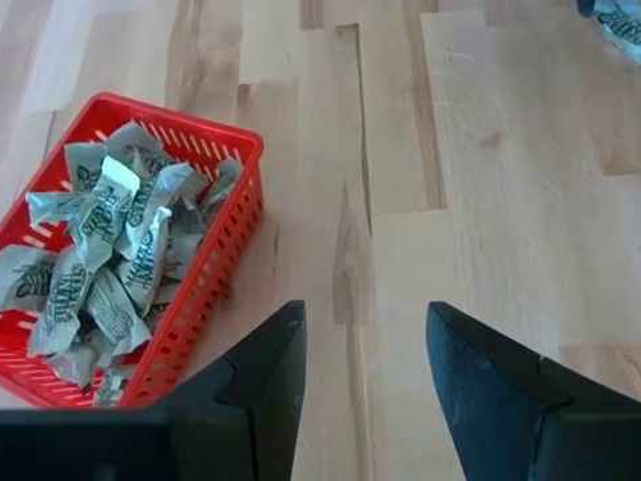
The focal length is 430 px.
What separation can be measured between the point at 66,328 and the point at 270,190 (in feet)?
0.431

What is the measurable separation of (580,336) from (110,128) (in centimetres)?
27.6

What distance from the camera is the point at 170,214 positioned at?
0.679ft

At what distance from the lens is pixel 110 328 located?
20.9cm

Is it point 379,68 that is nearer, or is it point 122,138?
point 122,138

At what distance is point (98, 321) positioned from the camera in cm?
21.1

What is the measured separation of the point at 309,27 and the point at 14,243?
23.6 cm

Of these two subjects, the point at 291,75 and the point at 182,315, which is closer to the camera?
the point at 182,315

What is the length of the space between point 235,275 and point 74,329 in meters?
0.084

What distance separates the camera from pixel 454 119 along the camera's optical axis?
266mm

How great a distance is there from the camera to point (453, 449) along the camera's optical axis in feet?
0.649

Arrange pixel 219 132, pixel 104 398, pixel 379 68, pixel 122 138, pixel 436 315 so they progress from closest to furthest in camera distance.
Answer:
pixel 436 315 → pixel 104 398 → pixel 219 132 → pixel 122 138 → pixel 379 68

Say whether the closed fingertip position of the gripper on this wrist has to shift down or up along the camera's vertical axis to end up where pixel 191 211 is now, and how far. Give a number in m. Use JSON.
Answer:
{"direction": "up", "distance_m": 0.035}

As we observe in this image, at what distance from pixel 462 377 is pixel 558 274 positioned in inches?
6.60

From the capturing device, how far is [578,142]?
247mm

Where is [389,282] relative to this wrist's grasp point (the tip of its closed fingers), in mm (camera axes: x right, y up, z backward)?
(25, -3, -124)

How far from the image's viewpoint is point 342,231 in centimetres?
24.9

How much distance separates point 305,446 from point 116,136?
0.631ft

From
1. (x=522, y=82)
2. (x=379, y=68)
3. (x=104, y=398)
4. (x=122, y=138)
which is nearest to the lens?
(x=104, y=398)

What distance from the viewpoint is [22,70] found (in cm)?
34.8

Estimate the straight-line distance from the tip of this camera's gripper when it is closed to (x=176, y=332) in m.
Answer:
0.122

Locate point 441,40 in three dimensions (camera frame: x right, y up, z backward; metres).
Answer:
(0.082, 0.135, -0.292)

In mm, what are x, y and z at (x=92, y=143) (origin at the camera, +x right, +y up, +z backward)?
(-122, 52, -232)

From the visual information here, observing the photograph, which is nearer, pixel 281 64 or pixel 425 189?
pixel 425 189

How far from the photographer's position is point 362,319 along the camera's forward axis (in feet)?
0.748

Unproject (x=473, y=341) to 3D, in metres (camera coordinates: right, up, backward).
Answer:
(0.029, -0.019, -0.080)

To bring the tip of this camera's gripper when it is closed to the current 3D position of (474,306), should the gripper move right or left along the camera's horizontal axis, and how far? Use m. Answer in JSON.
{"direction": "right", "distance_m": 0.067}
